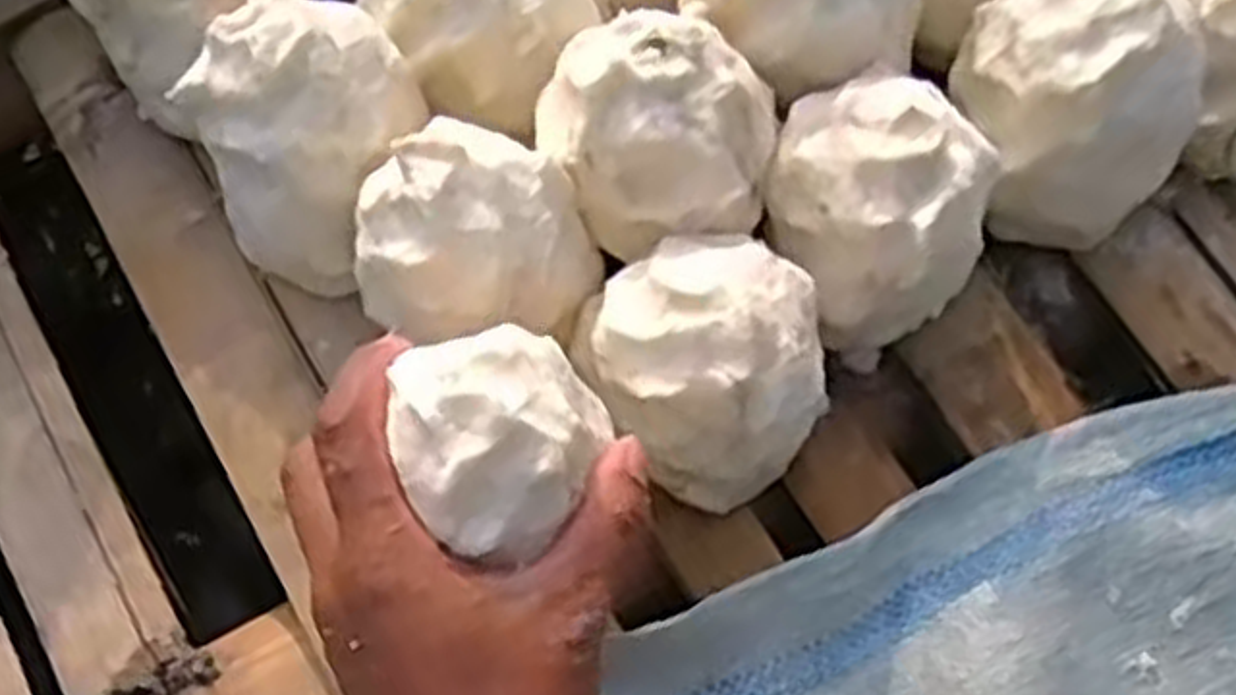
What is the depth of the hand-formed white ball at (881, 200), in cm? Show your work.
Edges: (870, 74), (870, 357)
Real size ~ 10.5 cm
Size in pixels = 357 - 74 = 283 px
Focal length ~ 1370 px
Distance = focal length * real size / size in pixels = 1370 * 10.5 / 283 = 50.8 cm
